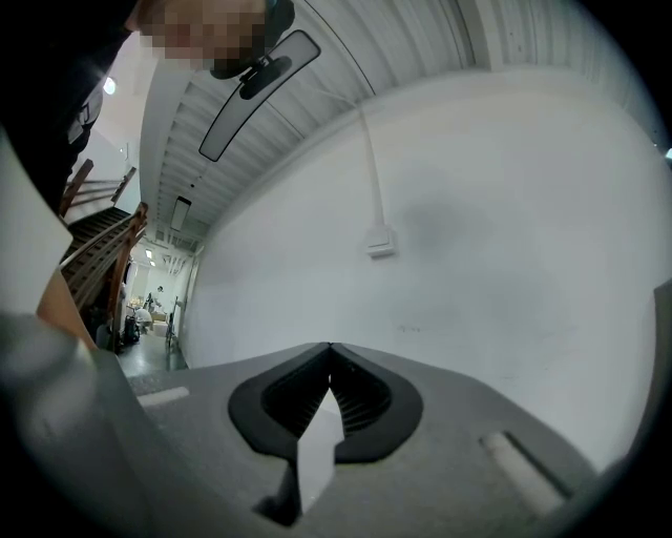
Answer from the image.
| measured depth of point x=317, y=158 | 92.1 centimetres |
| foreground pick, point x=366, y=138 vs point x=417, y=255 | point x=417, y=255 |
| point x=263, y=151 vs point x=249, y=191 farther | point x=249, y=191 |
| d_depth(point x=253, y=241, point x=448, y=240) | 70.9 centimetres |
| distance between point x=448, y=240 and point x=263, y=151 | 176.5 centimetres |
